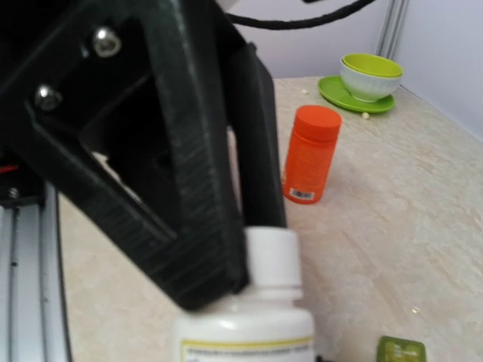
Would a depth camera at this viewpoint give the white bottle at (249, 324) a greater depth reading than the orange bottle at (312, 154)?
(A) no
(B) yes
A
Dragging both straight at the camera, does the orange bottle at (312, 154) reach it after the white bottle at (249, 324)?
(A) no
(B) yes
B
